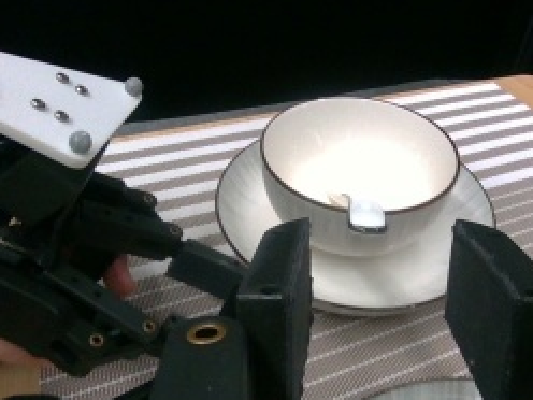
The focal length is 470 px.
<question>Distance, the bowl at (362, 164) to the plate at (364, 287)?</question>
<answer>About 8.9 centimeters</answer>
<question>Planning a pinch grasp on the bowl at (362, 164): how wide is it?</question>
<answer>About 10.7 centimeters</answer>
<question>Quick one: depth of the bowl at (362, 164)?</question>
<answer>About 32.0 centimeters</answer>
